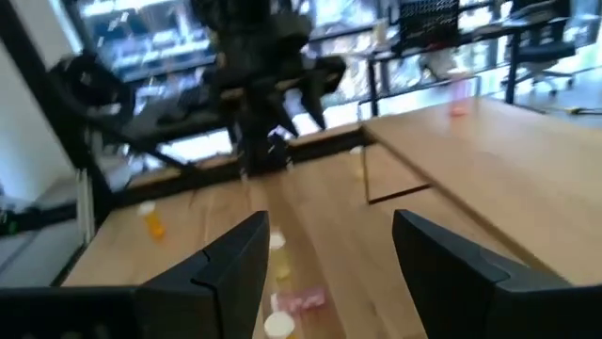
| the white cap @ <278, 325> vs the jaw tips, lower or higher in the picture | lower |
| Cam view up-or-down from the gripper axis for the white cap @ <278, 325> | down |
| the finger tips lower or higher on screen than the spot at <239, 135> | lower |
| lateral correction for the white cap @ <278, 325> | left |
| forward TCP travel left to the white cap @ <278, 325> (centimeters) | 12 |
